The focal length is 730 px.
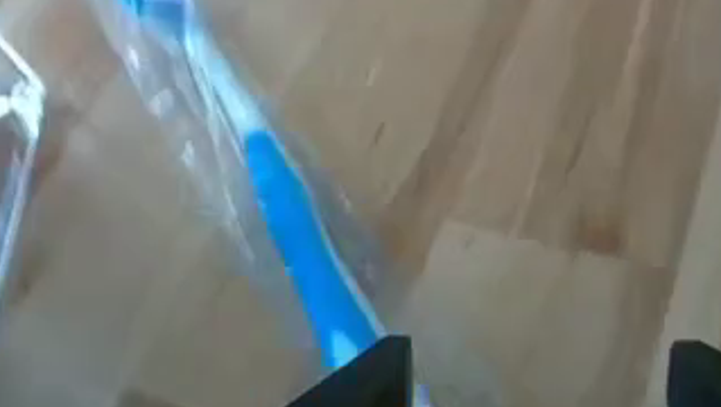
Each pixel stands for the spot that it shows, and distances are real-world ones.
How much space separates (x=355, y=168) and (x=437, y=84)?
0.084ft

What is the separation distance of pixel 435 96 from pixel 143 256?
67 millimetres

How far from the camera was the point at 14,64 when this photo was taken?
0.193m

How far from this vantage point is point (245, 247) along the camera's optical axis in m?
0.148

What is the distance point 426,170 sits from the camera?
0.481 ft

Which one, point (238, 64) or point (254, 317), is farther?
point (238, 64)

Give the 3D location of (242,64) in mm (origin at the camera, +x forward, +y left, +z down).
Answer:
(173, 26, -31)

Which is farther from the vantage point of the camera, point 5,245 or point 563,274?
point 5,245

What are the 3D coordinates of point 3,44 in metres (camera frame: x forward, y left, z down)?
(0.198, 0.087, -0.039)

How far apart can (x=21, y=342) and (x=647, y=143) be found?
127mm

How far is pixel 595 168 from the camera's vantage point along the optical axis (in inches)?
5.40

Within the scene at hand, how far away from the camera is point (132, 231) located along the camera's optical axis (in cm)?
15.7

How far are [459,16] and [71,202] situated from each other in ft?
0.304

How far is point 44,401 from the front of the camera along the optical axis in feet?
0.465

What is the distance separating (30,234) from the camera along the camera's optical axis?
6.44 inches

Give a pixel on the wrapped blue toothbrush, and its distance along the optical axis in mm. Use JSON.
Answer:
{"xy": [297, 281], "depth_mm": 135}

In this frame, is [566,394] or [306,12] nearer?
[566,394]

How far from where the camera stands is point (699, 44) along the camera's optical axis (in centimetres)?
14.6
